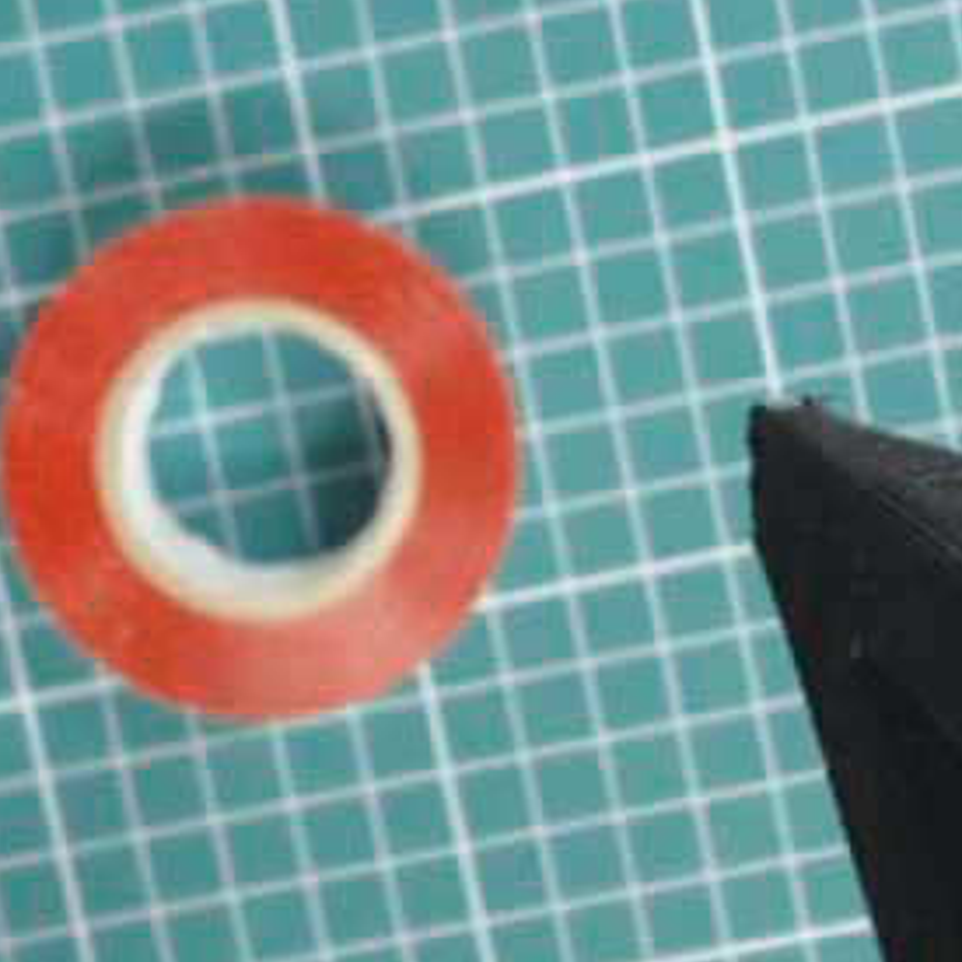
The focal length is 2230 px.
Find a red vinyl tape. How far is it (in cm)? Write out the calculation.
Pixel: (208, 631)
Edges: (1, 458), (515, 458)
Span in pixels = 515 - 1 = 514 px
Actual span ≈ 6.1 cm
Depth = focal length · actual span / span in pixels = 2230 · 6.1 / 514 = 26.5 cm
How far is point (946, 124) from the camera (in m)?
0.270
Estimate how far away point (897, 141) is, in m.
0.270
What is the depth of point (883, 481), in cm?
13.9
